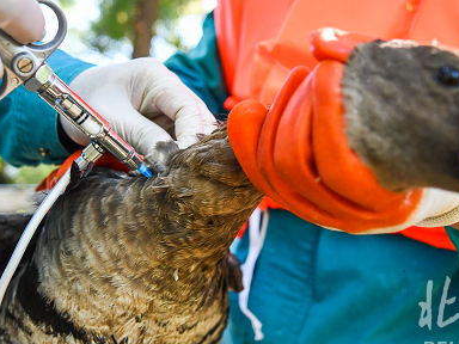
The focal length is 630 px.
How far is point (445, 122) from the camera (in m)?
0.24
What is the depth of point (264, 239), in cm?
46.3
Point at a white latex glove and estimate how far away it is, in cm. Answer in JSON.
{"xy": [142, 105], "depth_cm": 42.2}
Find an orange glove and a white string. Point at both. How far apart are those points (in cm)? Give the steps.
Orange glove: pixel (319, 152), depth ≈ 25.1 cm
White string: pixel (251, 263), depth ≈ 46.2 cm
Difference in the image plane ≈ 10.4 cm
Depth difference = 46.2 - 25.1 = 21.1 cm
Total distance = sqrt(difference in the image plane^2 + depth difference^2) = sqrt(10.4^2 + 21.1^2) = 23.5 cm
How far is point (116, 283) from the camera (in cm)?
34.5
